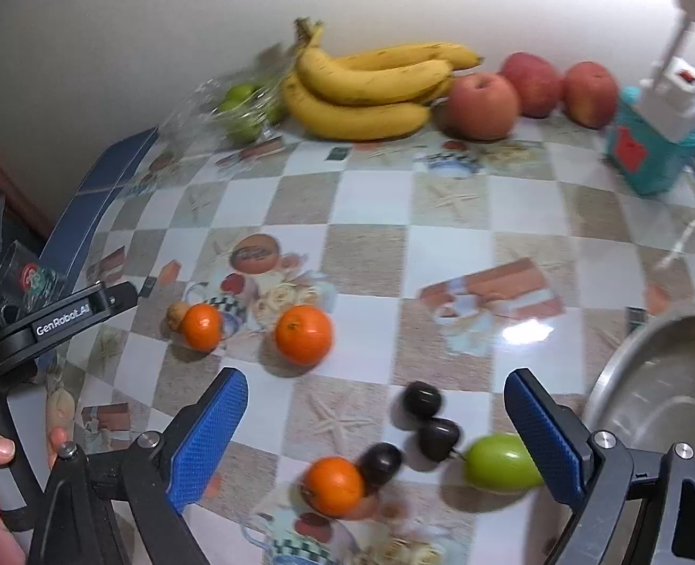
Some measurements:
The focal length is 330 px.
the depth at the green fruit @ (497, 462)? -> approximately 5.4 in
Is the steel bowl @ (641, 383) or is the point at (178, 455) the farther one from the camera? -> the steel bowl @ (641, 383)
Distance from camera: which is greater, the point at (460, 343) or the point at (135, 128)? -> the point at (135, 128)
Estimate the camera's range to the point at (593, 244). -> approximately 8.1 in
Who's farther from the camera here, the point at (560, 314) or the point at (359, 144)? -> the point at (359, 144)
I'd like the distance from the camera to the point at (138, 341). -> approximately 10.7 in
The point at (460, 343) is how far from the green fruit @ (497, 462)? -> approximately 3.3 in
